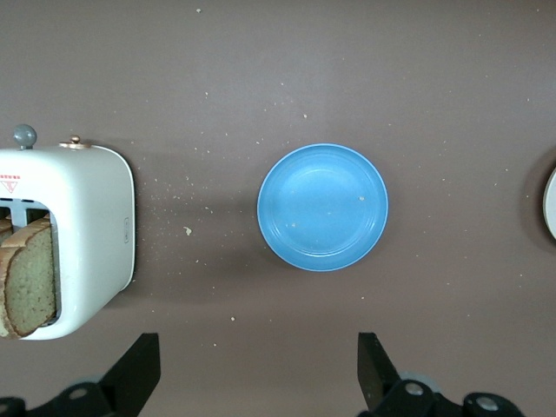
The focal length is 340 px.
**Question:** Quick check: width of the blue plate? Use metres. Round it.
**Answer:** 0.20

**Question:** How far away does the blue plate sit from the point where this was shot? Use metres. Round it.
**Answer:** 0.52

